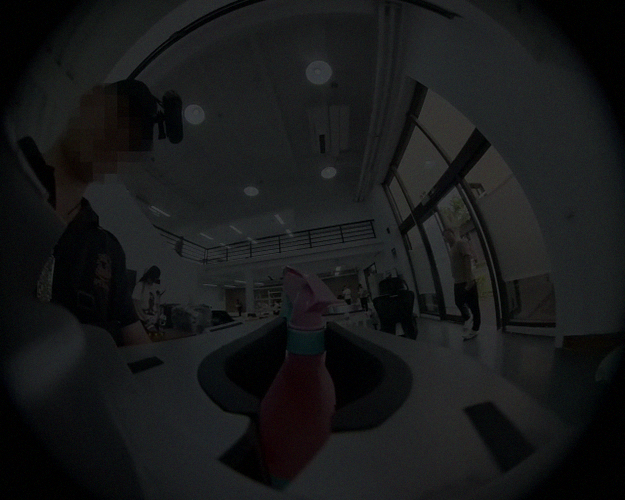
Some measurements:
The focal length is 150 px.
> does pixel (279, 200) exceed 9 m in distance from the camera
No
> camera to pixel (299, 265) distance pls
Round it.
5.1 m
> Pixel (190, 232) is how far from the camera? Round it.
5.3 m
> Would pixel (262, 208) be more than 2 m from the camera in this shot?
Yes
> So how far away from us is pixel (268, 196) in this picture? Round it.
5.1 m
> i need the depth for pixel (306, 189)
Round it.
5.1 m
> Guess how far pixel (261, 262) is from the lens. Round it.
5.1 m
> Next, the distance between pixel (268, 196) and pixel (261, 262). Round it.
2.4 m
